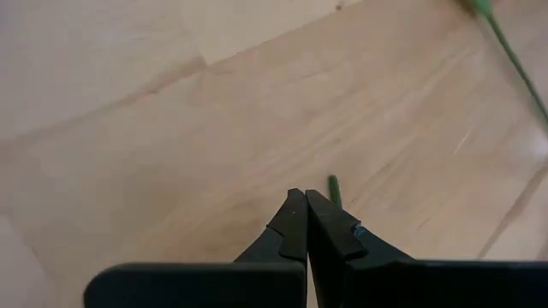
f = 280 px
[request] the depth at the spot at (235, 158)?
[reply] It's roughly 13.0 centimeters from the lens.
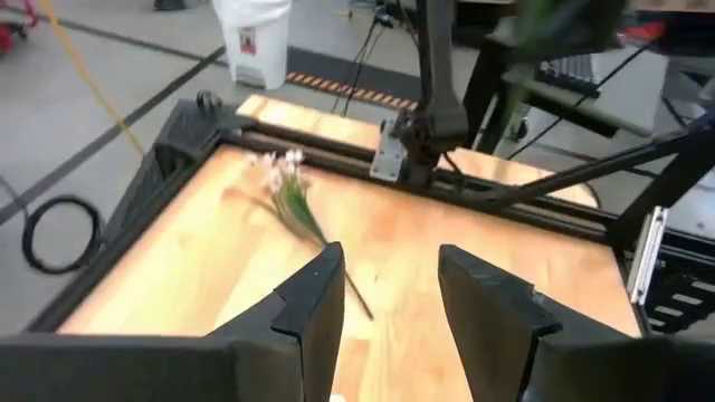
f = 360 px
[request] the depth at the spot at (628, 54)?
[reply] It's roughly 112.0 centimeters from the lens.
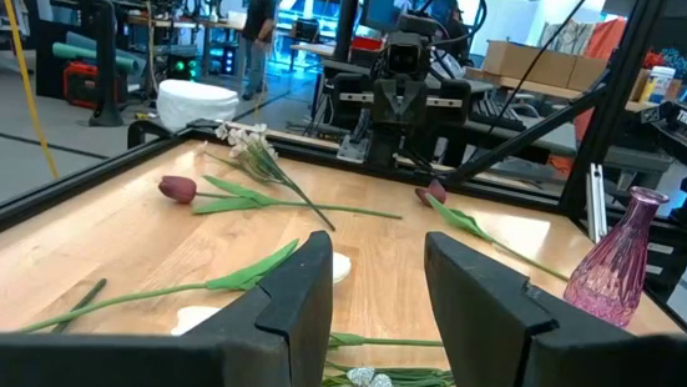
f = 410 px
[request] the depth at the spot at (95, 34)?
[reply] It's roughly 352.0 centimeters from the lens.
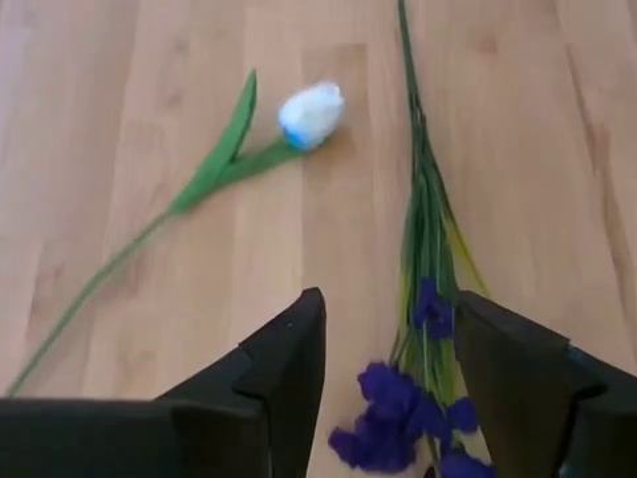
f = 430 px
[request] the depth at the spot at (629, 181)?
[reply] It's roughly 25.3 centimeters from the lens.
